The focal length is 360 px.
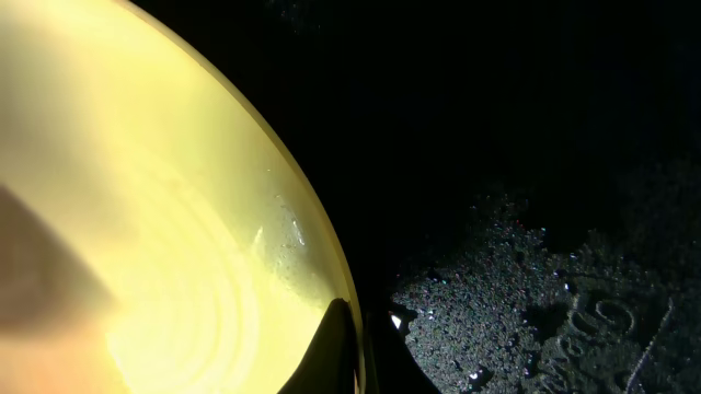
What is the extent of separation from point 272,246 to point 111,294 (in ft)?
0.203

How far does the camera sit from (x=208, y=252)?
10.2 cm

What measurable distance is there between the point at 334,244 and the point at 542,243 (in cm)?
5.1

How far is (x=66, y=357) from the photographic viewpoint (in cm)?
12.7

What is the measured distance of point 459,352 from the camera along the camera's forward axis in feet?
0.328

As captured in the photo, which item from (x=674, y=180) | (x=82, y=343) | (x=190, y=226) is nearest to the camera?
(x=674, y=180)

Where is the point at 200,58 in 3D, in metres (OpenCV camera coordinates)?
(-0.034, -0.032, 0.082)

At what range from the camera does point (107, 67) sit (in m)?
0.086

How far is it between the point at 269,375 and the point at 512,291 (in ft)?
0.256

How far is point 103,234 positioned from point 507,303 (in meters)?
0.117

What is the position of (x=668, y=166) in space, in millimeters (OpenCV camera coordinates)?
(70, -6, 76)

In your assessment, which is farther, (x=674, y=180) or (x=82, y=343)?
(x=82, y=343)

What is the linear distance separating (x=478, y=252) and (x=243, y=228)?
0.062 metres

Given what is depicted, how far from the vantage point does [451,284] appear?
94mm

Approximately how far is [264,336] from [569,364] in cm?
8.7

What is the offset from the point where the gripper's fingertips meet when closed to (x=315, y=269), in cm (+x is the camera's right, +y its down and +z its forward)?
(-0.8, -1.5, 0.1)

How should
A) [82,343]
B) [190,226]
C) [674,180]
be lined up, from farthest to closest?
[82,343], [190,226], [674,180]

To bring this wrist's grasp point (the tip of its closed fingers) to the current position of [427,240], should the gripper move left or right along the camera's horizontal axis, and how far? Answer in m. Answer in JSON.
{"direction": "right", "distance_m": 0.021}

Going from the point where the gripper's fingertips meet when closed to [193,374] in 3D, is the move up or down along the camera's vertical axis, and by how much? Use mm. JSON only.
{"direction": "down", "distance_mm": 26}

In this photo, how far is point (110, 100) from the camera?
0.090m

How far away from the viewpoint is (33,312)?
12.3 centimetres

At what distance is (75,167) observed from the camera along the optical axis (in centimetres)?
9.9

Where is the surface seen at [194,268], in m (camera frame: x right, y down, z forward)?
(-0.045, 0.022, 0.105)

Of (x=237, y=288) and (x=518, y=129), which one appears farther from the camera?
(x=237, y=288)

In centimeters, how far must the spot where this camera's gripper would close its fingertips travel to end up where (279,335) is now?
2.5

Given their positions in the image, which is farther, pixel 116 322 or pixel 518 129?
pixel 116 322

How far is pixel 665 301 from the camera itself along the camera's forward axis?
0.281 ft
